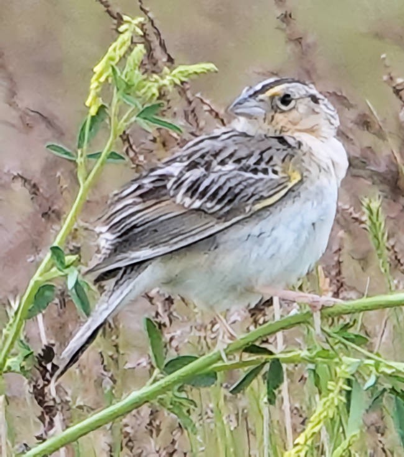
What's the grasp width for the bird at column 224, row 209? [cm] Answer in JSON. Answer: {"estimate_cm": 5.0}
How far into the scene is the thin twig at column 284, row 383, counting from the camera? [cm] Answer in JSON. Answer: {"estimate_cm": 44.3}
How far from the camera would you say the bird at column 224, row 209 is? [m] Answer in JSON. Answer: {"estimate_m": 0.419}
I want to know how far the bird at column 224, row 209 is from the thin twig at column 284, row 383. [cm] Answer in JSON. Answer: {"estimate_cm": 5.7}
